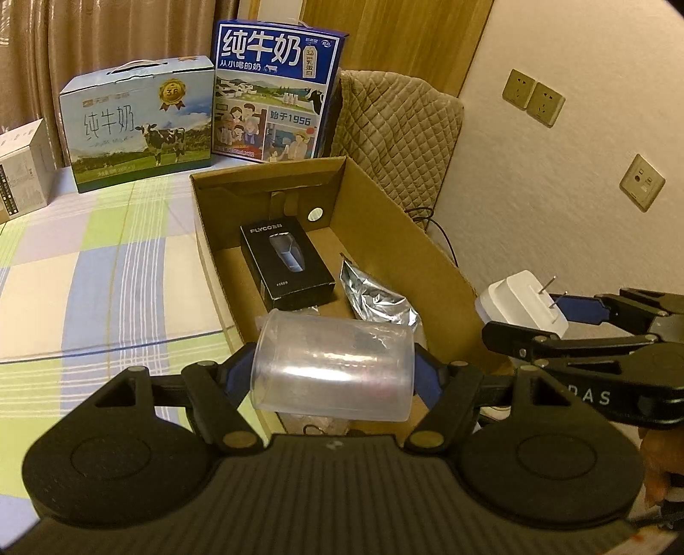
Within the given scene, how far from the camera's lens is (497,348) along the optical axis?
6.65 inches

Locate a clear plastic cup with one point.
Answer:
(334, 367)

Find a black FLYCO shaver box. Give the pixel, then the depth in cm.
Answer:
(284, 261), 37.6 cm

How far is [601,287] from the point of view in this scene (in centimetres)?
52.6

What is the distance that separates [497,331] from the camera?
6.68 inches

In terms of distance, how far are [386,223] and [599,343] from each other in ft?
0.962

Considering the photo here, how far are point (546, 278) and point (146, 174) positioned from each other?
0.902 metres

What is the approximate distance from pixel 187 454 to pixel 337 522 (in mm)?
33

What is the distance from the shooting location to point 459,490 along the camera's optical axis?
44mm

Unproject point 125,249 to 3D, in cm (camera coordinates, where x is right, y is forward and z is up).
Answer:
(-30.0, 38.7, 3.3)

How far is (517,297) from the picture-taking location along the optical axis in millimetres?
171

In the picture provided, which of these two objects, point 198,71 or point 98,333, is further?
point 198,71

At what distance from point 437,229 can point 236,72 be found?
74.3 cm

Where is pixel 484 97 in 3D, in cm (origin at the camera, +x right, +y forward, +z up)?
(40.4, 69.9, 47.2)

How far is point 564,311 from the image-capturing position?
0.187 m

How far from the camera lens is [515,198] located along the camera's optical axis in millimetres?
702

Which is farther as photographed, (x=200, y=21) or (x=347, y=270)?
(x=200, y=21)

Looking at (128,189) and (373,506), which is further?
(128,189)

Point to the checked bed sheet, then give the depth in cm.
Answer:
(86, 273), 34.4 cm

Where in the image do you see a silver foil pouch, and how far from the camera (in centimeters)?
[376, 299], 35.4 centimeters

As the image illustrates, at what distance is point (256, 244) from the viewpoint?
1.262ft
